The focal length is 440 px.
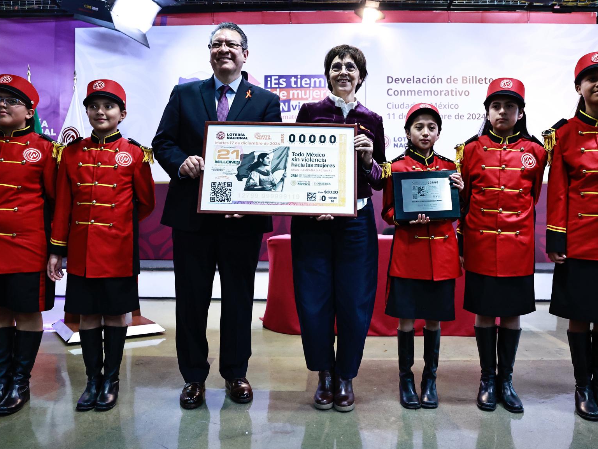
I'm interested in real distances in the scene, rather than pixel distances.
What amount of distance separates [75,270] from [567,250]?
2379 millimetres

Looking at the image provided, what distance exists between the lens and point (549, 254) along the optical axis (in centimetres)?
206

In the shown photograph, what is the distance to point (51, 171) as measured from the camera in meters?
2.27

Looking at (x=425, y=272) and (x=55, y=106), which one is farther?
(x=55, y=106)

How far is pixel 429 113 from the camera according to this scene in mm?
2211

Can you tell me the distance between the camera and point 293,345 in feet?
11.2

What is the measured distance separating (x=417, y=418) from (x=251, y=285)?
3.42 ft

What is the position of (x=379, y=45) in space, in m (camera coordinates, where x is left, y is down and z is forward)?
(-1.03, -2.28, 5.54)

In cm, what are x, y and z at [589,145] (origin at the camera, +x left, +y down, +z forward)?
(-139, -38, 201)

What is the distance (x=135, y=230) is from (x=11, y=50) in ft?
18.2

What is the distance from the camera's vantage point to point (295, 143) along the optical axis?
2095 mm

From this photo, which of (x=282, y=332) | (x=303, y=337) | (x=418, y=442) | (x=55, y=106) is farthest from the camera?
(x=55, y=106)

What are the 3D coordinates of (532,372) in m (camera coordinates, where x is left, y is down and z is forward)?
(-1.51, 0.96, 2.72)

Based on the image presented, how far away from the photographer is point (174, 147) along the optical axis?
2.19 metres

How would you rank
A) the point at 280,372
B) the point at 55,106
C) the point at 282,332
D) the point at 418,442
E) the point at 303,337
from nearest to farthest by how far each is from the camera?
1. the point at 418,442
2. the point at 303,337
3. the point at 280,372
4. the point at 282,332
5. the point at 55,106

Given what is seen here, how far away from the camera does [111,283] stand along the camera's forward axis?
2.19m

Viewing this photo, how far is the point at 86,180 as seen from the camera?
7.19 ft

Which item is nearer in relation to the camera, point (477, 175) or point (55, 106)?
point (477, 175)

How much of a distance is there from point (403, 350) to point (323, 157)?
1.07m

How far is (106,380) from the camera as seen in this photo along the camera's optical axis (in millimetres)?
2275

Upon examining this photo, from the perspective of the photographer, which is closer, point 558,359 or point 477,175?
point 477,175

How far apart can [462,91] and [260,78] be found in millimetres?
2583

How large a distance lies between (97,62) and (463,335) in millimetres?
5482
